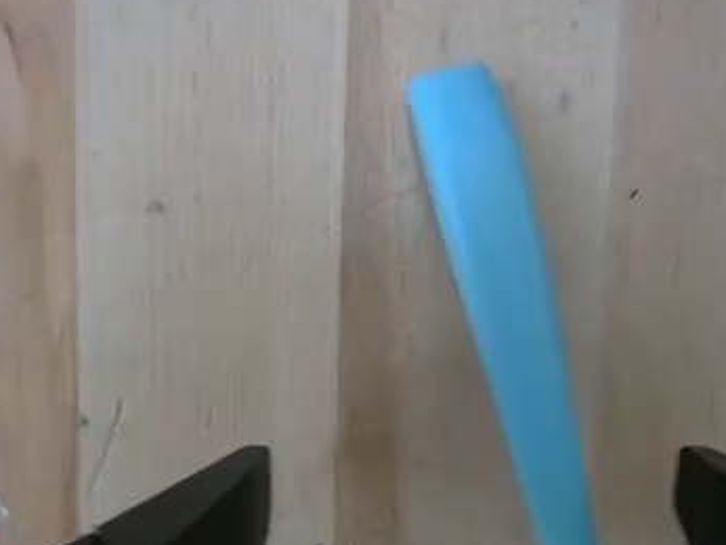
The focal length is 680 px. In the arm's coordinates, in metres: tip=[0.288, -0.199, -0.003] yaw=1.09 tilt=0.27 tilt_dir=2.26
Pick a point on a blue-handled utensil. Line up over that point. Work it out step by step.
Blue-handled utensil: pixel (515, 369)
Going straight down, the gripper lands at: (469, 457)
Gap right in the picture ~ 0.005 m
Gap up in the picture ~ 0.017 m
Picture right, in the arm's axes = (cos(yaw), sin(yaw)) = (cos(1.09), sin(1.09)) = (0.462, 0.887)
Picture up, in the arm's axes = (-sin(yaw), cos(yaw)) = (-0.887, 0.462)
Move = gap right * picture right + gap up * picture up = 0.005 * (0.462, 0.887) + 0.017 * (-0.887, 0.462) = (-0.013, 0.012) m
Target = tip + move = (0.288, -0.199) + (-0.013, 0.012) = (0.275, -0.187) m
Length of the move = sqrt((-0.013)**2 + 0.012**2) = 0.018 m
Lined up to begin with (within 0.02 m)? 0.018 < 0.02, so yes
